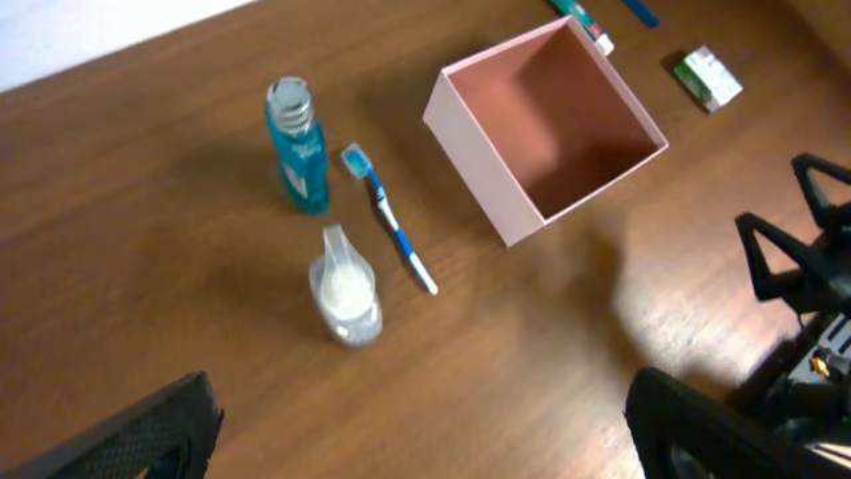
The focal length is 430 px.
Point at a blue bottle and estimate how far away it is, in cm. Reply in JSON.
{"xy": [294, 125], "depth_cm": 32.4}
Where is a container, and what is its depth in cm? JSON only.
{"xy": [541, 125], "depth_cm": 56.3}
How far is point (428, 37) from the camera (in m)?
0.566
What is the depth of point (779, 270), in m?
0.564
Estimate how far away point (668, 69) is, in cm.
63.7
